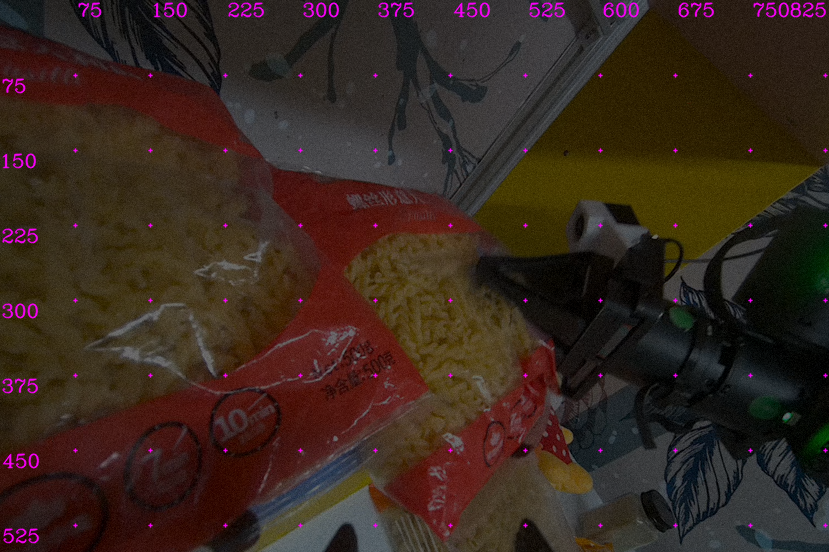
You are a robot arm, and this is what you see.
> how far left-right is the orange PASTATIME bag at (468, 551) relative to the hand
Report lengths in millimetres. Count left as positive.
-31
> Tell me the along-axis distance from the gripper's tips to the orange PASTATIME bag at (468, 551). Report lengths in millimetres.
135
